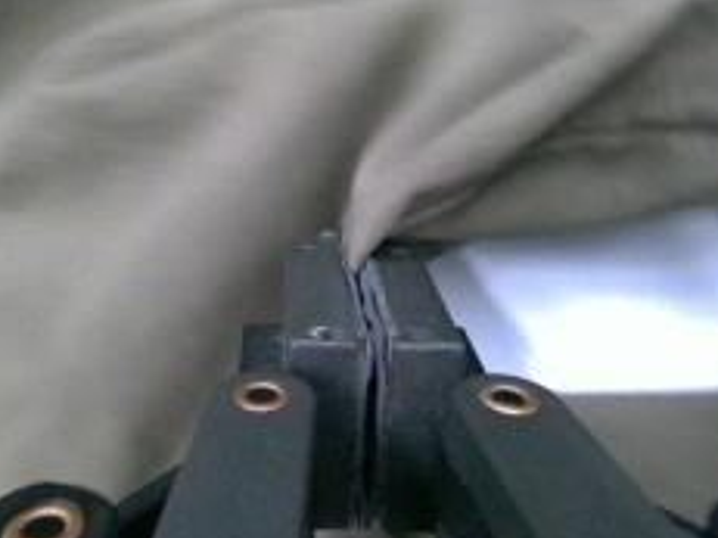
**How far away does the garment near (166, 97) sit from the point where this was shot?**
Approx. 0.152 m.

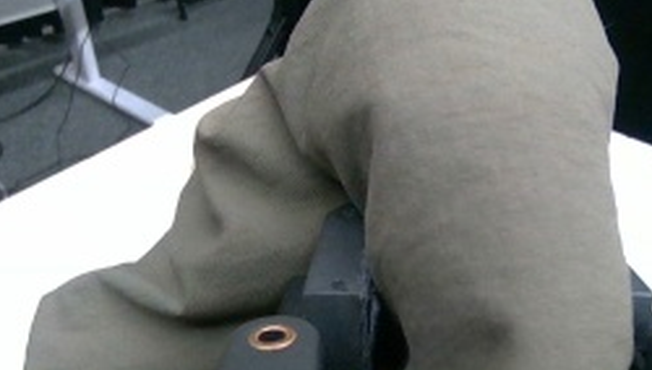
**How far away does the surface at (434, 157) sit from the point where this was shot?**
Approx. 0.073 m.

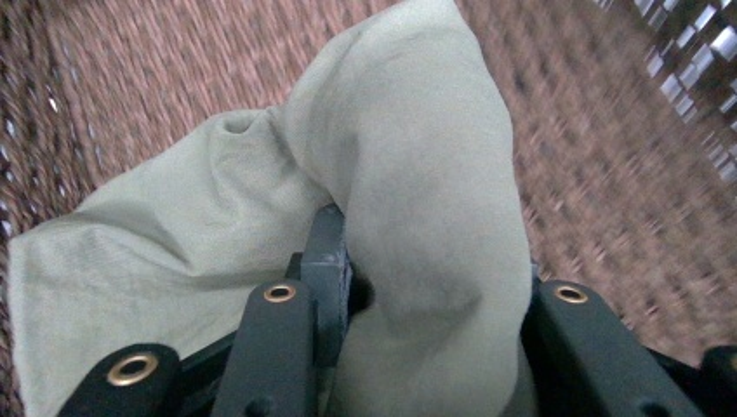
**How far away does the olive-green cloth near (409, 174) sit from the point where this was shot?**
Approx. 0.074 m.

